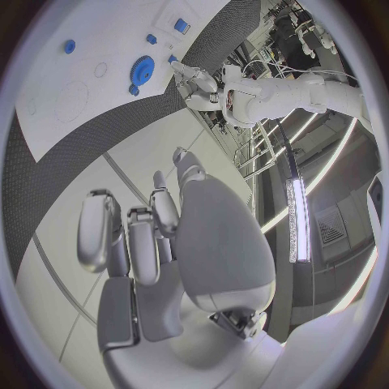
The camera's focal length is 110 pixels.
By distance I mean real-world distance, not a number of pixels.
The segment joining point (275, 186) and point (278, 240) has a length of 1.01 m.
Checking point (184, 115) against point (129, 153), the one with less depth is point (129, 153).
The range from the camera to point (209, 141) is 1.26 m.
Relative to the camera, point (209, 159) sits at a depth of 1.28 m.
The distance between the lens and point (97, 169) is 0.60 m.
